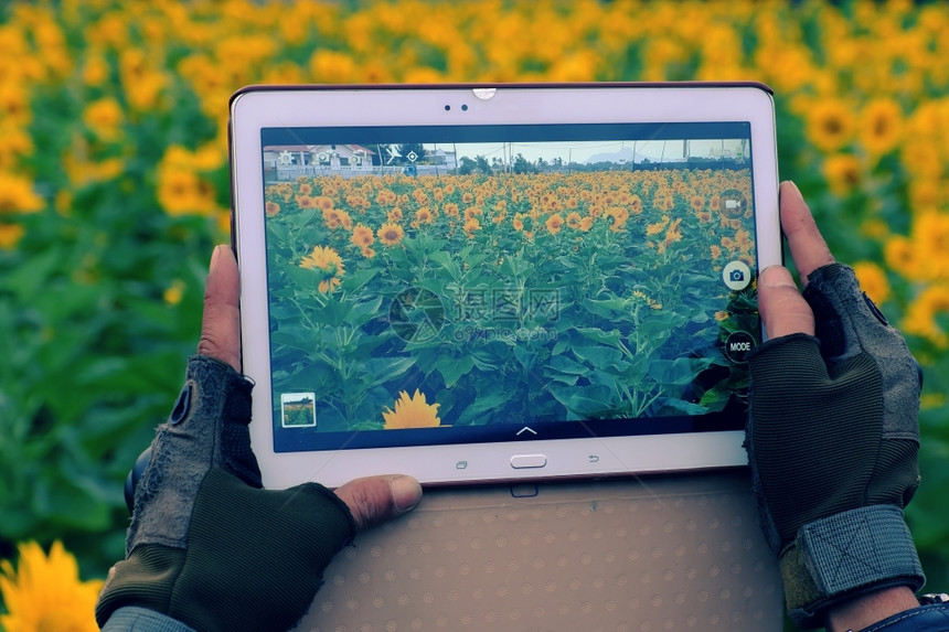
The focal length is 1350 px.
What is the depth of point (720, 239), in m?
0.63
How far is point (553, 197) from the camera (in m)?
0.62
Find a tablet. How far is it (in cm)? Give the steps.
Position in the image: (500, 278)
Edges: (244, 291), (778, 260)
Apparent size = sqrt((778 - 244)^2 + (291 - 260)^2) = 535 px
Physical size ≈ 24.3 cm
Distance from the camera = focal length * physical size / apparent size = 1350 * 24.3 / 535 = 61.3 cm
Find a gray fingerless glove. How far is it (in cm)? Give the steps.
Position in the image: (835, 449)
Edges: (819, 624), (835, 264)
Apparent size = sqrt((835 - 819)^2 + (624 - 264)^2) = 360 px
Physical size ≈ 15.8 cm
Distance from the camera = focal length * physical size / apparent size = 1350 * 15.8 / 360 = 59.2 cm
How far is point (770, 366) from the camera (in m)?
0.60
